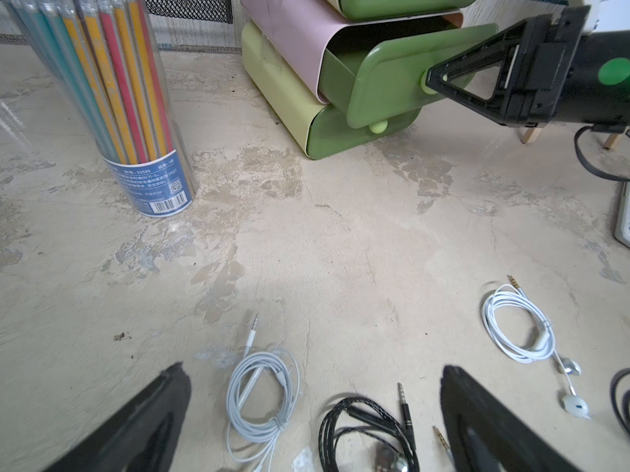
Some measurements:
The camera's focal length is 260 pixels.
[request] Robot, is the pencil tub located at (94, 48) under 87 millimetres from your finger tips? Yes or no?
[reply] No.
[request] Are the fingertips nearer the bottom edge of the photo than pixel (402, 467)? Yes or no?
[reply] No.
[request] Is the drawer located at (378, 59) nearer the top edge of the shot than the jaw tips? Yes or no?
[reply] Yes.
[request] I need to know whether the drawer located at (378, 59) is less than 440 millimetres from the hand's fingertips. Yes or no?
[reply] Yes.
